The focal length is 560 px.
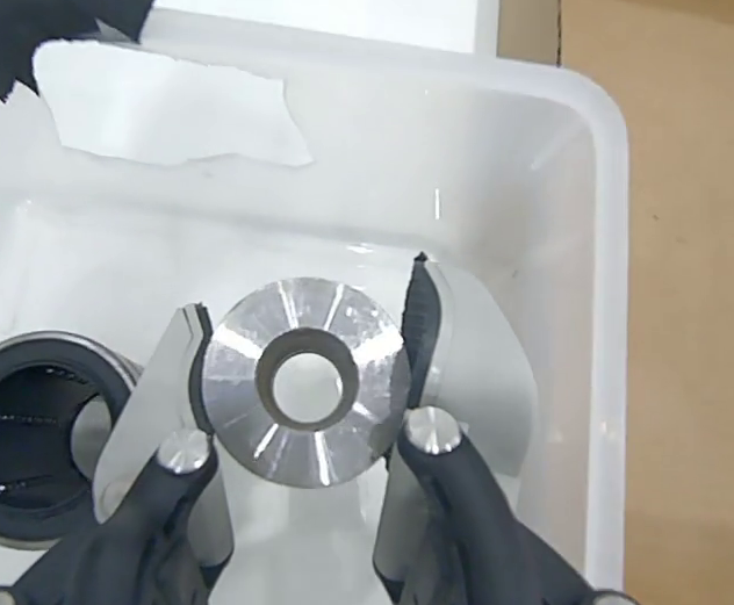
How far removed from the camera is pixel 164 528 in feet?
0.250

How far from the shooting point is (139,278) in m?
0.208

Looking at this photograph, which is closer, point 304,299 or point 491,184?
point 304,299

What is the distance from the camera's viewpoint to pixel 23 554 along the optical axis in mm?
179

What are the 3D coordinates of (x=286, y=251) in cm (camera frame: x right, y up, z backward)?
(-3.3, 2.0, -21.8)

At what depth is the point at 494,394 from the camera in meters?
0.102

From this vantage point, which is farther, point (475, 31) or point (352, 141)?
point (475, 31)

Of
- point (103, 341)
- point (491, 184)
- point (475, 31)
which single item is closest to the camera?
point (491, 184)

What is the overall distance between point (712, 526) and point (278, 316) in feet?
0.656

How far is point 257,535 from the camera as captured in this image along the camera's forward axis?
19.4 cm

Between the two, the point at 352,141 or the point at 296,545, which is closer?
the point at 352,141

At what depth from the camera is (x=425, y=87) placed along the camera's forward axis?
136 millimetres

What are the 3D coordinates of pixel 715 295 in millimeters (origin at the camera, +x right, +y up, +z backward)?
(146, 3, -238)

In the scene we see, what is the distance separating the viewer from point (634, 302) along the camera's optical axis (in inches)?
9.11

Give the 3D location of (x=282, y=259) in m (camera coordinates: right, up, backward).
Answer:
(-0.035, 0.017, -0.217)

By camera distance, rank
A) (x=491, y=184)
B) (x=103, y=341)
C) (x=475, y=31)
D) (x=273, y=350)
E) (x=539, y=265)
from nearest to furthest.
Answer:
1. (x=273, y=350)
2. (x=539, y=265)
3. (x=491, y=184)
4. (x=103, y=341)
5. (x=475, y=31)

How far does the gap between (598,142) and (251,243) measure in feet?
0.433

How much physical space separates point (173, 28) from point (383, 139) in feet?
0.205

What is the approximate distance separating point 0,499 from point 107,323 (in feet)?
0.289

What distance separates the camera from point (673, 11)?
0.269 meters

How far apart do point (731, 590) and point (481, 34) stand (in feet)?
0.828

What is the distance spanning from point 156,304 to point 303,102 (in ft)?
0.340

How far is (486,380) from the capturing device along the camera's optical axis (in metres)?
0.103
